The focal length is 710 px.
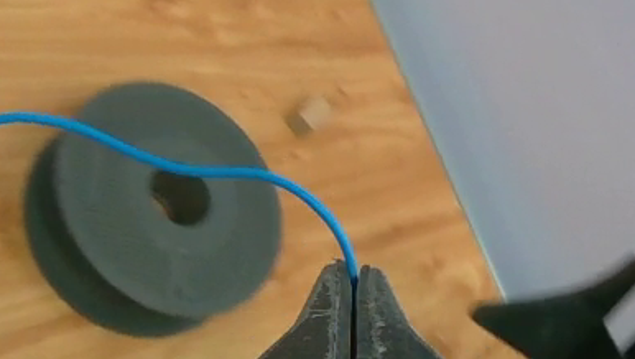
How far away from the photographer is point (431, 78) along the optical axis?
105.0cm

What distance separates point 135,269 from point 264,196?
0.147m

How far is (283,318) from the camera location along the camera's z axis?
673 mm

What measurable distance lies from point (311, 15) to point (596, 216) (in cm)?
45.1

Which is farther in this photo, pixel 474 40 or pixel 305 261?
pixel 474 40

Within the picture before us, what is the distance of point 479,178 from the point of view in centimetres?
101.7

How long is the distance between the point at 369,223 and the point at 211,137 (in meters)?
0.262

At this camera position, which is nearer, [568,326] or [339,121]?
[568,326]

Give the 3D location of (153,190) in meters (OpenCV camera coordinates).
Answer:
(-0.133, 0.009, 0.592)

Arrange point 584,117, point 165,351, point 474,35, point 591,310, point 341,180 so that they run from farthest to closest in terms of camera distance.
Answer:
point 474,35 → point 584,117 → point 341,180 → point 165,351 → point 591,310

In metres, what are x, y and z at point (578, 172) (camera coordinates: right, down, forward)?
(0.344, -0.010, 0.918)

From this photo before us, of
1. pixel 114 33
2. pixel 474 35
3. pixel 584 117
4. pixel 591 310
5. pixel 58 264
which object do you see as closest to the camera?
pixel 591 310

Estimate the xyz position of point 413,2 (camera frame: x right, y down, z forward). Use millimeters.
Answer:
(144, -263, 1054)

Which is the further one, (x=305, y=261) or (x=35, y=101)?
(x=305, y=261)

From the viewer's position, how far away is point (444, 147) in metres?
1.047

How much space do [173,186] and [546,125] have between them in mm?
555

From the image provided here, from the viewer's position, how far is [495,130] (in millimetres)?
991

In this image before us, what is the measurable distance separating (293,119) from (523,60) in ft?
1.187

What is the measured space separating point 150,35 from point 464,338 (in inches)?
19.35

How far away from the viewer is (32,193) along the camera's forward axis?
1.809ft

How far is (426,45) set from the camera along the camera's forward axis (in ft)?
3.431

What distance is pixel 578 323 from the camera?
46.9cm

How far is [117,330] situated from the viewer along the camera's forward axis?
557 millimetres
